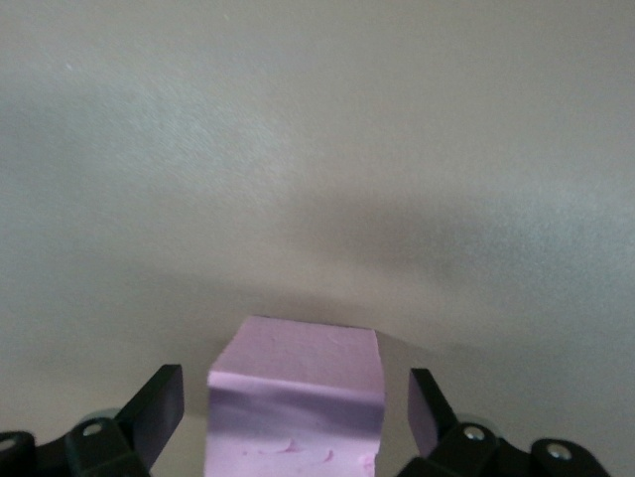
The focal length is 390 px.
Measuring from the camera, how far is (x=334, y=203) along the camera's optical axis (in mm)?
181

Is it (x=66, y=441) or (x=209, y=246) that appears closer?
(x=66, y=441)

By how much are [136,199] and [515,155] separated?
0.179m

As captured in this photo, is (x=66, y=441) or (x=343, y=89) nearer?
(x=66, y=441)

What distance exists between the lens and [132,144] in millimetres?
181

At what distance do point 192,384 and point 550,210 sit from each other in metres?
0.195

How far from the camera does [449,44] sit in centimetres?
16.9

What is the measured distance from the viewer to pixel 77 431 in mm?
103

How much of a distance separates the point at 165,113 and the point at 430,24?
4.98 inches

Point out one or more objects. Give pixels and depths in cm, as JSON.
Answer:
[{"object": "pink block", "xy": [299, 369], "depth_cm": 14.2}]

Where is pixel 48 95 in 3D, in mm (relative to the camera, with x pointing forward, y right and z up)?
(180, -128, 69)

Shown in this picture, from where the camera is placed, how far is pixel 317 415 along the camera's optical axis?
13.3 centimetres

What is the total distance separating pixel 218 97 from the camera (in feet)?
0.579

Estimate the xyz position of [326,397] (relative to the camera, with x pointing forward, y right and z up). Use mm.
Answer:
(132, 2, -53)

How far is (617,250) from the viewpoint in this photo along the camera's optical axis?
17.8 centimetres

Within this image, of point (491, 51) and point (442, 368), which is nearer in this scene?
point (491, 51)

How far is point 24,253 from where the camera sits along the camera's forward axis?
0.192m

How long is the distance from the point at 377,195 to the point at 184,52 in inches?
4.33
